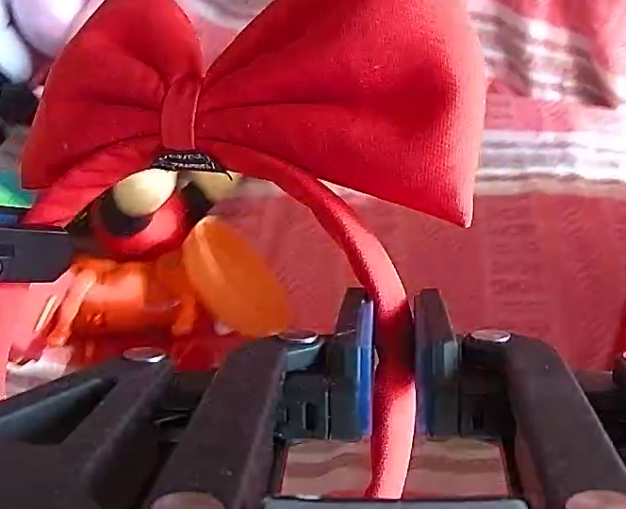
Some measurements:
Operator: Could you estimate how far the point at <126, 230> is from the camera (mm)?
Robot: I'd estimate 472 mm.
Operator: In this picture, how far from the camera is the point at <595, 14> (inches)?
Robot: The depth is 23.0 in.
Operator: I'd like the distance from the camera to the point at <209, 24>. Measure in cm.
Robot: Roughly 72.3 cm.
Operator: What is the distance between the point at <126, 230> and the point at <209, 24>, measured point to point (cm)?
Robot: Approximately 34.0 cm.
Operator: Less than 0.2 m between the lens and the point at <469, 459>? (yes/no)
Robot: no
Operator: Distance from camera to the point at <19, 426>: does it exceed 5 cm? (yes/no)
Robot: yes
